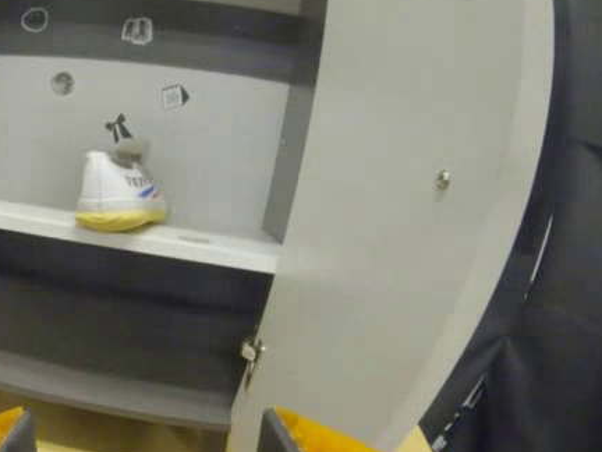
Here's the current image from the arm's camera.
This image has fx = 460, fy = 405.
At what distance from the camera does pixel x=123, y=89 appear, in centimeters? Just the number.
58.1
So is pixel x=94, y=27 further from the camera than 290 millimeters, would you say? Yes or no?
Yes.
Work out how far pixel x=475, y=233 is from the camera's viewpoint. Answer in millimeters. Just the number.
157
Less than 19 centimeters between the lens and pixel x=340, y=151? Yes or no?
No.
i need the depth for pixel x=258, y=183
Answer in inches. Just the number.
26.1
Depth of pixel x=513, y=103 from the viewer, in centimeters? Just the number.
14.1
